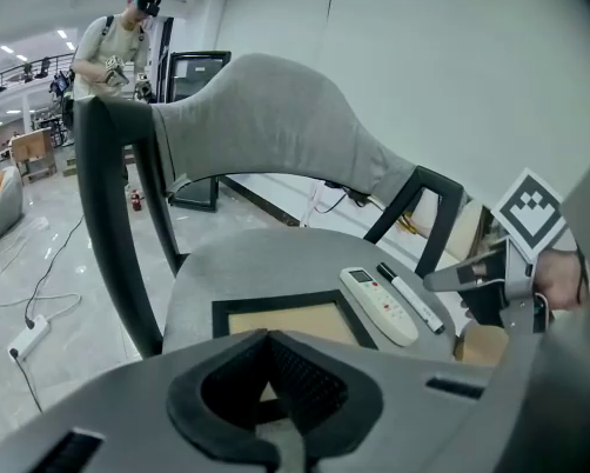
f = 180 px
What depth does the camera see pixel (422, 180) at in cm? Approximately 33.1 centimeters
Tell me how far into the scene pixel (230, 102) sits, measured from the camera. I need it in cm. Approximately 25.7 centimeters
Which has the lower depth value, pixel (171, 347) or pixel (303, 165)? Pixel (171, 347)
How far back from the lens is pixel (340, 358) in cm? Approximately 6.9 centimeters
